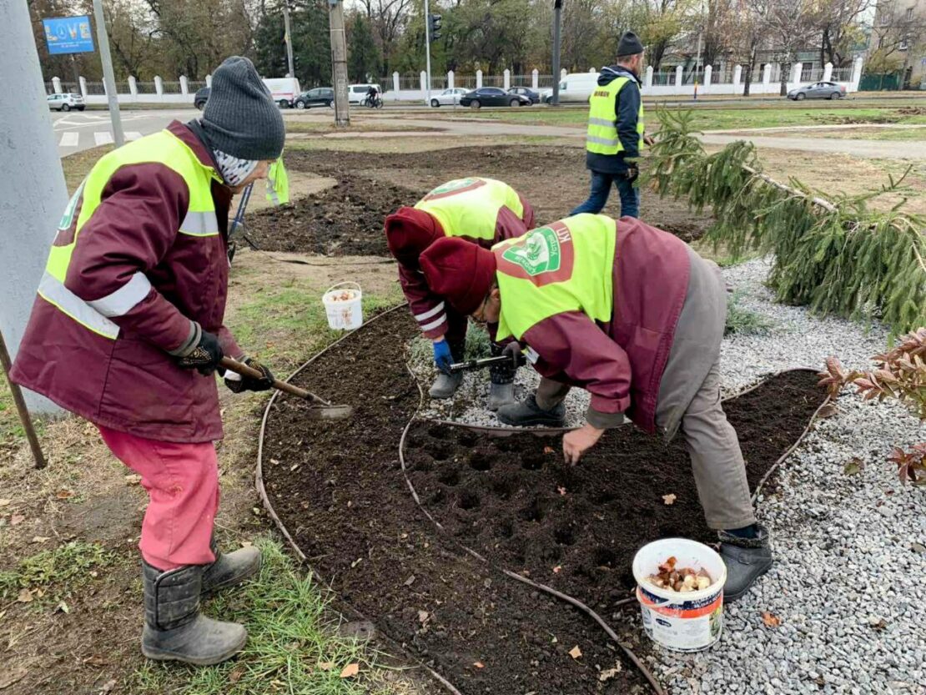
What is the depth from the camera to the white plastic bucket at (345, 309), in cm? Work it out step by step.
Edge pixels: (342, 282), (342, 330)
Physical size across the line of sight: about 34.5 cm
Apparent size = 330 - 282 = 48 px
Focal length: about 700 px
Depth = focal length * physical size / apparent size = 700 * 34.5 / 48 = 503.1 cm
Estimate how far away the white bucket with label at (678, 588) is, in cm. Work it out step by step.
Edge pixels: (678, 537), (678, 652)
Physical size across the line of sight: about 35.9 cm
Apparent size = 652 - 537 = 115 px
Depth = focal length * physical size / apparent size = 700 * 35.9 / 115 = 218.5 cm
